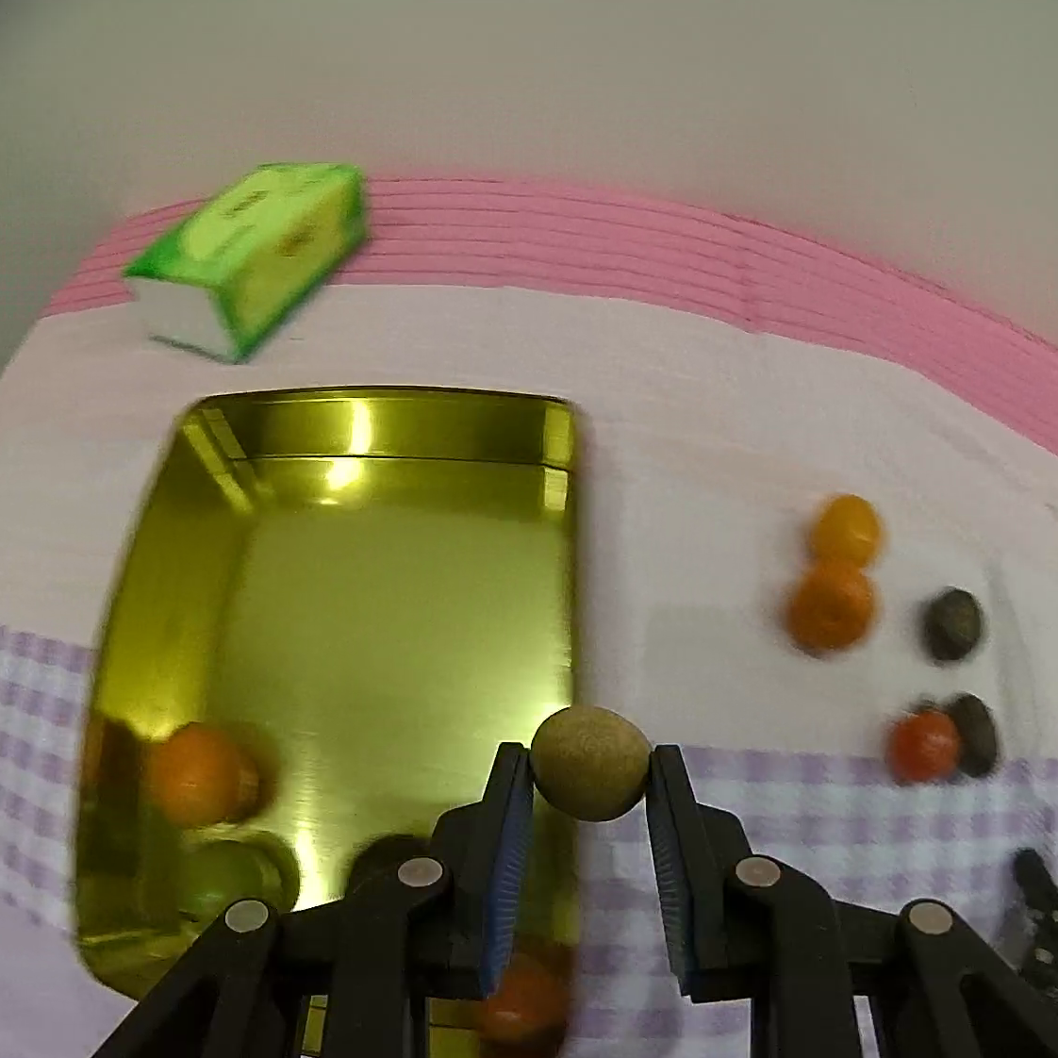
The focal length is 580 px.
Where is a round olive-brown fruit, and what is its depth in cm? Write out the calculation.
Location: (591, 757)
Edges: (576, 818), (600, 707)
Span in pixels = √((600 − 576)² + (818 − 707)²) = 114 px
Physical span ≈ 2.4 cm
Distance from the camera = focal length × physical span ÷ span in pixels = 580 × 2.4 ÷ 114 = 12.2 cm
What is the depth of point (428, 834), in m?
0.194
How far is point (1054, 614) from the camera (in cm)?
26.9
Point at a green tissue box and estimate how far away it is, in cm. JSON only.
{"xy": [224, 276], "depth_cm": 21.3}
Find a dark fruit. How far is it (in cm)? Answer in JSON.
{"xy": [952, 621], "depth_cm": 23.4}
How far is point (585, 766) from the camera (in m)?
0.114
